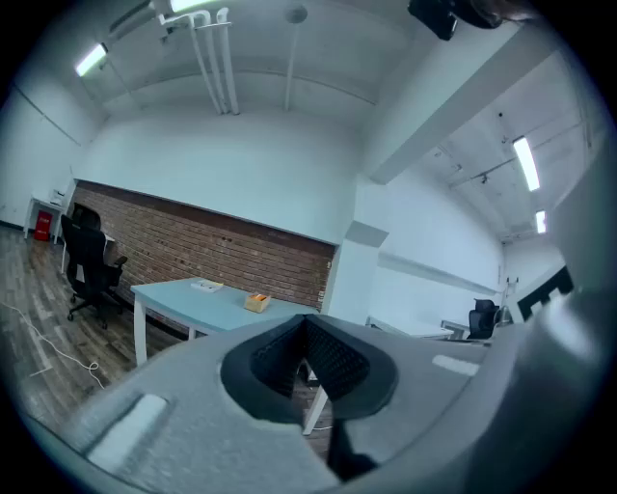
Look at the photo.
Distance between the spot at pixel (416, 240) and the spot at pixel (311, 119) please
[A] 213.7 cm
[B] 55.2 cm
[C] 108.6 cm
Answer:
A
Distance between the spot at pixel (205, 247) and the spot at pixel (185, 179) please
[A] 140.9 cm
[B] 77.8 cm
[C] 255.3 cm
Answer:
B
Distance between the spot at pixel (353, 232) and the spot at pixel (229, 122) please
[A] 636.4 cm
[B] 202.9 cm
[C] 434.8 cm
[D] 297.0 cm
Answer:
B
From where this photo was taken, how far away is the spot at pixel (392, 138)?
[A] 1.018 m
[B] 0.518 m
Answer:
A
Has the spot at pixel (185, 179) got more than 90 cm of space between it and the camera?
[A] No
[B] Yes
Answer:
B
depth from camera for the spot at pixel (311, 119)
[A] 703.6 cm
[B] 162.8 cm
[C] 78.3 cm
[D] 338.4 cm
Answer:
B
